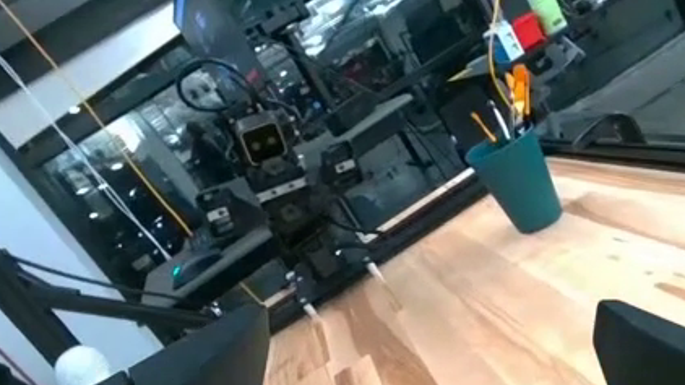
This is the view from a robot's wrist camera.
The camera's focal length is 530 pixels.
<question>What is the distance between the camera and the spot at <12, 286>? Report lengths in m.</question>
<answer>0.697 m.</answer>
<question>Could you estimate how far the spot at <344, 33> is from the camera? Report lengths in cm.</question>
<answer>397.2 cm.</answer>
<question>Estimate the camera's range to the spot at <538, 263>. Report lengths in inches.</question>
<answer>19.8 in.</answer>
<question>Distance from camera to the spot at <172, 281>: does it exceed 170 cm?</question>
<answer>No.</answer>
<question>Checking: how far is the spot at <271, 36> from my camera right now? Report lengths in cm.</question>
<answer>152.0 cm.</answer>
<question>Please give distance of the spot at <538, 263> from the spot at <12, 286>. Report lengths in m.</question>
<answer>0.643 m.</answer>
